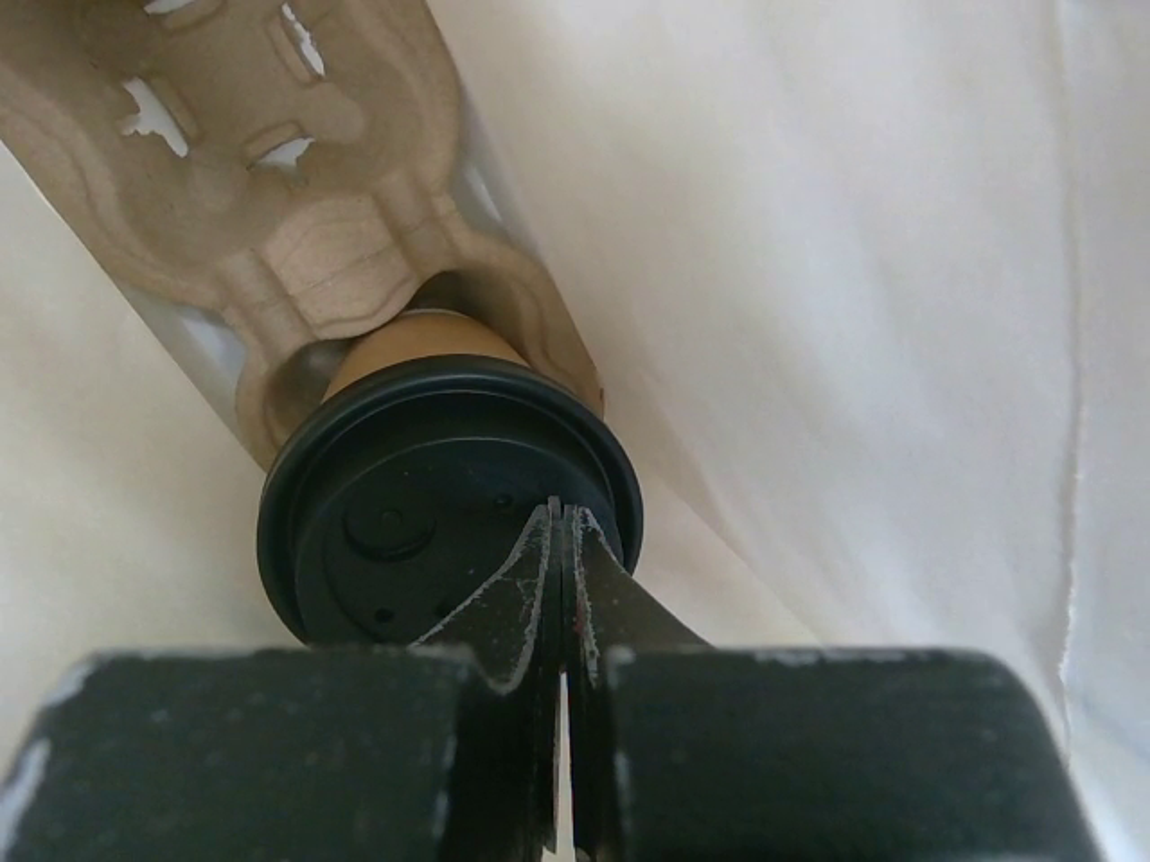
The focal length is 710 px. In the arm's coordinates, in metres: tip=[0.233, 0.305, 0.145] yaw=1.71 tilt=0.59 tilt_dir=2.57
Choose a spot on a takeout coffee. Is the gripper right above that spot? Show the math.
Takeout coffee: pixel (423, 521)
Where the gripper would land: (520, 476)
Gap right in the picture ≈ -0.023 m
Gap up in the picture ≈ -0.011 m
Picture right, in the arm's axes = (cos(yaw), sin(yaw)) = (cos(1.71), sin(1.71)) = (-0.139, 0.990)
Picture up, in the arm's axes = (-sin(yaw), cos(yaw)) = (-0.990, -0.139)
Move = gap right * picture right + gap up * picture up = -0.023 * (-0.139, 0.990) + (-0.011) * (-0.990, -0.139) = (0.014, -0.021) m
Target = tip + move = (0.233, 0.305) + (0.014, -0.021) = (0.247, 0.284) m
Length of the move = sqrt(0.014^2 + (-0.021)^2) = 0.025 m
Lined up (within 0.02 m)? 0.025 >= 0.02, so no
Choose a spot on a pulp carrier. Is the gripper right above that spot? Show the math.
Pulp carrier: pixel (308, 162)
Where the gripper would land: (520, 476)
Gap right in the picture ≈ -0.030 m
Gap up in the picture ≈ 0.067 m
Picture right, in the arm's axes = (cos(yaw), sin(yaw)) = (cos(1.71), sin(1.71)) = (-0.139, 0.990)
Picture up, in the arm's axes = (-sin(yaw), cos(yaw)) = (-0.990, -0.139)
Move = gap right * picture right + gap up * picture up = -0.030 * (-0.139, 0.990) + 0.067 * (-0.990, -0.139) = (-0.062, -0.039) m
Target = tip + move = (0.233, 0.305) + (-0.062, -0.039) = (0.171, 0.266) m
Length of the move = sqrt((-0.062)^2 + (-0.039)^2) = 0.073 m
Lined up (within 0.02 m)? 0.073 >= 0.02, so no
